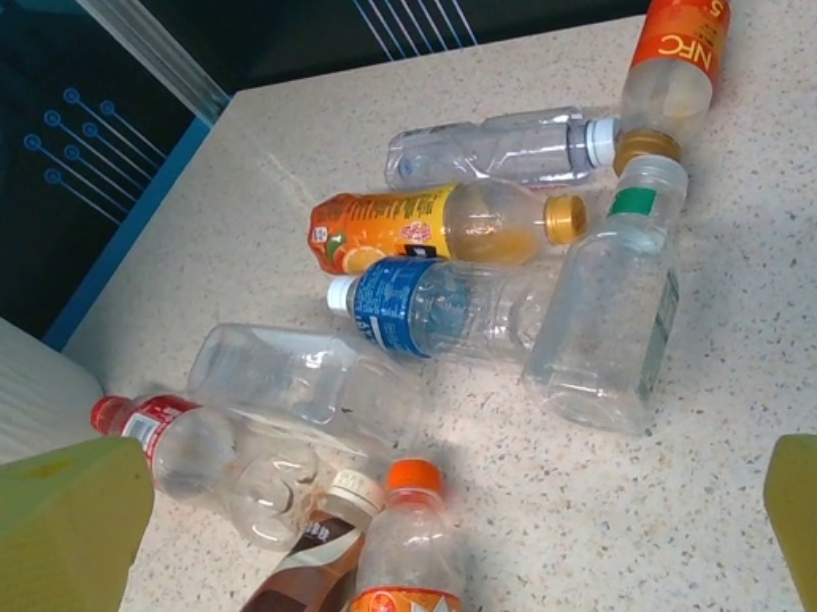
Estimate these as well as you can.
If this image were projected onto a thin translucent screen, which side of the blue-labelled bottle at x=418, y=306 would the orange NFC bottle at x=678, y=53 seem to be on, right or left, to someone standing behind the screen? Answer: left
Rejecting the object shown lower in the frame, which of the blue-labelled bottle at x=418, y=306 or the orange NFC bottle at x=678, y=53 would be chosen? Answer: the orange NFC bottle
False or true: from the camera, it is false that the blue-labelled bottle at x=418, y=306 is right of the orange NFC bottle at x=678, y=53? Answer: true
